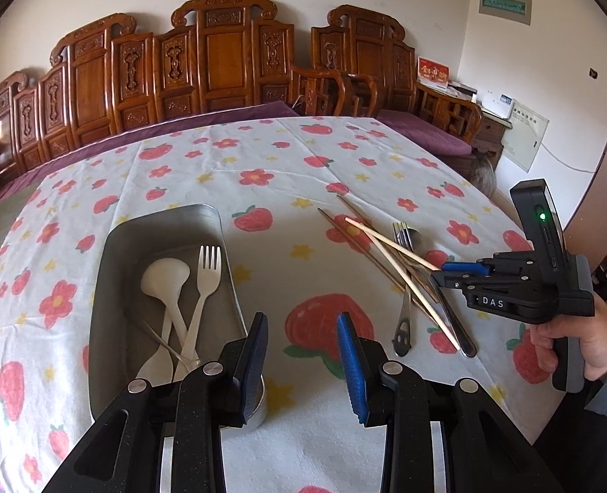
### closest to cam between the spot at (231, 424) and the spot at (237, 304)?
The spot at (231, 424).

### closest to cam between the spot at (242, 471) and the spot at (196, 102)?
The spot at (242, 471).

### closest to cam between the spot at (420, 142) and the spot at (508, 151)?
The spot at (420, 142).

### How far is the spot at (302, 421) to the spot at (508, 151)? A rough figure will do. Write numbers in words.
One thousand nine hundred eighty-two millimetres.

### depth from camera for the spot at (302, 421)
A rough figure will do. Write numbers in words.
One hundred fifty-nine millimetres.

### how far away is the spot at (231, 424) from the spot at (196, 102)
A rough figure will do. Write numbers in words.
One thousand three hundred thirteen millimetres.

